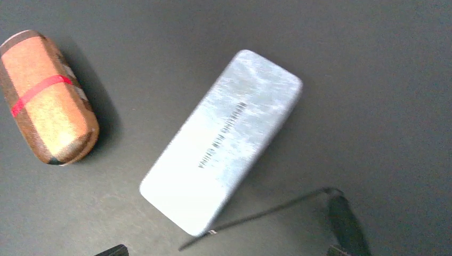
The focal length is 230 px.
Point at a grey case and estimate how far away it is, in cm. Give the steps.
Location: (231, 126)
Endpoints: (167, 216), (275, 64)
Apparent size = sqrt((275 - 167)^2 + (216 - 64)^2) = 186 px
Physical size ≈ 15.8 cm
Depth = focal length * physical size / apparent size = 230 * 15.8 / 186 = 19.5 cm
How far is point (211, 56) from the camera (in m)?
0.25
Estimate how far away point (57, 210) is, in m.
0.22
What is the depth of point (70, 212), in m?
0.22
